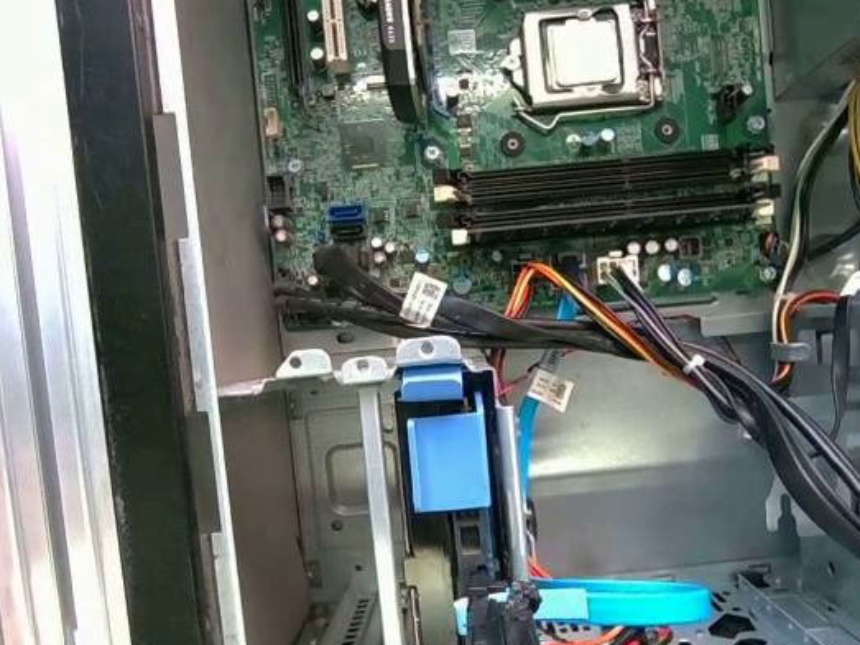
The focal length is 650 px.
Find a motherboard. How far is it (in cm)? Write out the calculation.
Position in the image: (469, 125)
Edges: (265, 139), (770, 139)
Apparent size = 770 − 265 = 505 px
Actual size ≈ 24.5 cm
Depth = focal length × actual size ÷ apparent size = 650 × 24.5 ÷ 505 = 31.5 cm
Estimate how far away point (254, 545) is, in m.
0.25
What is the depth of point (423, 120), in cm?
30.7
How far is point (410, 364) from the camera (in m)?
0.18
